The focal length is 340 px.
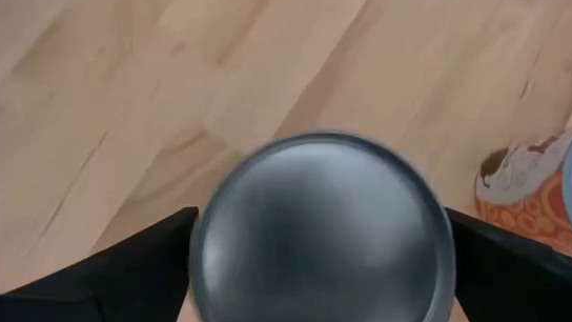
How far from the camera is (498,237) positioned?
80mm

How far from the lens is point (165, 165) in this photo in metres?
0.183

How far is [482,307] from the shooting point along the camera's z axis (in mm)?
82

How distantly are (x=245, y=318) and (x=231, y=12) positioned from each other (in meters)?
0.170

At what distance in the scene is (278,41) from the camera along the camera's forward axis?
19.5cm

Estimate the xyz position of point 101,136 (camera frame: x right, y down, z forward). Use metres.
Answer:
(-0.099, -0.013, 0.183)

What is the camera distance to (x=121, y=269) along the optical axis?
6.5cm

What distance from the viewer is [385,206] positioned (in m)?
0.088

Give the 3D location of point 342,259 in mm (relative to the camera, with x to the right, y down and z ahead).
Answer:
(14, 25, 86)

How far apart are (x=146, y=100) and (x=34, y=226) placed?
0.285ft

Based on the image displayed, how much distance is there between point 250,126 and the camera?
0.188 m

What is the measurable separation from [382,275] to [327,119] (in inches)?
4.64

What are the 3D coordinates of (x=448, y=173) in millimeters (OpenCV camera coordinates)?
(92, 7, 191)

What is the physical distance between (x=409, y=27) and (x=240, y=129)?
11.7 centimetres

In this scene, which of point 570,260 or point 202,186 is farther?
point 202,186

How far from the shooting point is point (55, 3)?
0.191 m

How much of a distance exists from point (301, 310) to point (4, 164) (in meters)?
0.182

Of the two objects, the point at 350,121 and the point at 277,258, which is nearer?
the point at 277,258

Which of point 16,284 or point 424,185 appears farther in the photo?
point 16,284

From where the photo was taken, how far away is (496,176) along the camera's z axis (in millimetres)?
180

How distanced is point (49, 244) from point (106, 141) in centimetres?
6.0
